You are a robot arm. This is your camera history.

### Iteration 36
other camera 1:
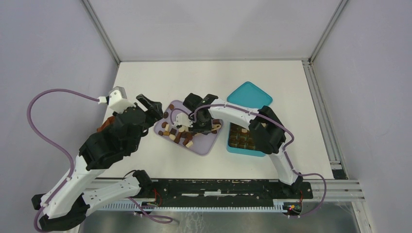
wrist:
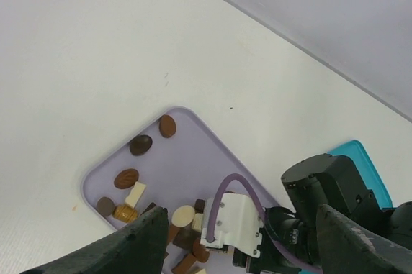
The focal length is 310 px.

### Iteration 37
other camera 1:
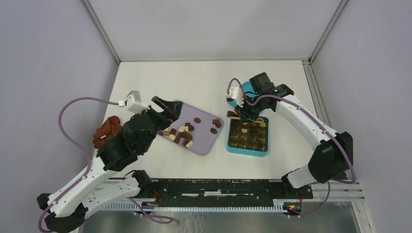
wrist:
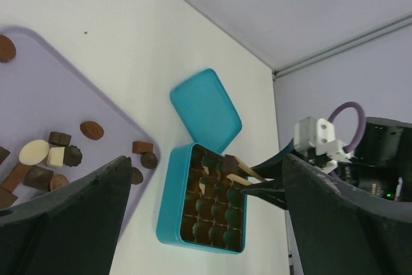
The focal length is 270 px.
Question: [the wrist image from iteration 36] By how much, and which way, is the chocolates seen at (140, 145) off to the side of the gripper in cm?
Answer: 14.8 left

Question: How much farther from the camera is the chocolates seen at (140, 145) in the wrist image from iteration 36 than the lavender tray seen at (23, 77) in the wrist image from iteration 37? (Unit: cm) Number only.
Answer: 8.3

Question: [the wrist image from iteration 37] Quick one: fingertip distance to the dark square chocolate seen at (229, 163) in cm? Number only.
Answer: 25.1

